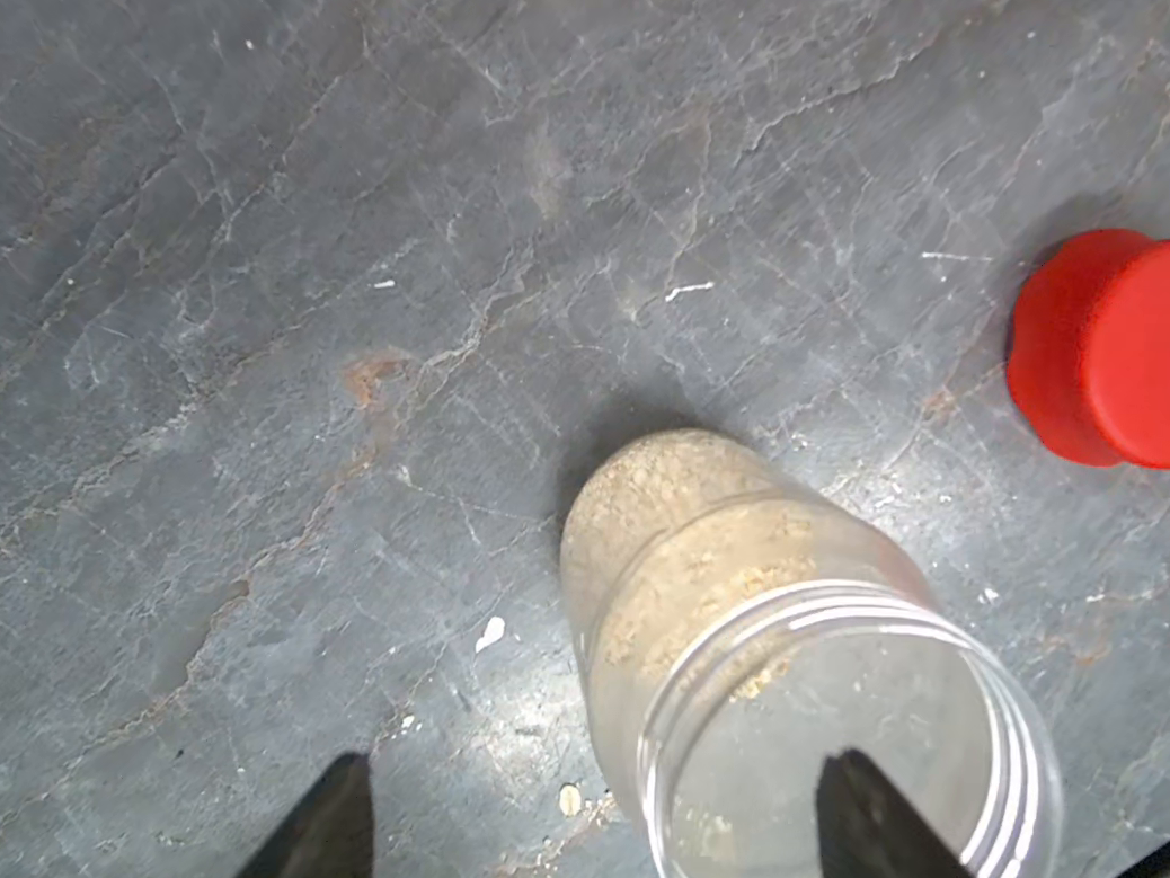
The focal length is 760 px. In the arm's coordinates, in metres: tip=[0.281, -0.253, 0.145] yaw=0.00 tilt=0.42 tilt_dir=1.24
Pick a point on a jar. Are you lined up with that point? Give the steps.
Jar: pixel (764, 644)
Going straight down, the gripper lands at: (530, 492)
Offset right in the image ≈ 0.030 m
Offset up in the image ≈ 0.005 m (measured parallel to the ground, though from here the point appears below the landing spot)
Image right, in the arm's axes = (cos(yaw), sin(yaw)) = (cos(0.00), sin(0.00)) = (1.000, 0.000)
Image up, in the arm's axes = (-sin(yaw), cos(yaw)) = (0.000, 1.000)
Move = offset right · image right + offset up · image up = 0.030 · (1.000, 0.000) + 0.005 · (0.000, 1.000) = (0.030, 0.005) m
Goal = tip + move = (0.281, -0.253) + (0.030, 0.005) = (0.311, -0.248) m
Distance to move = √(0.030² + 0.005²) = 0.030 m
Lined up (within 0.02 m)? 0.030 ≥ 0.02, so no
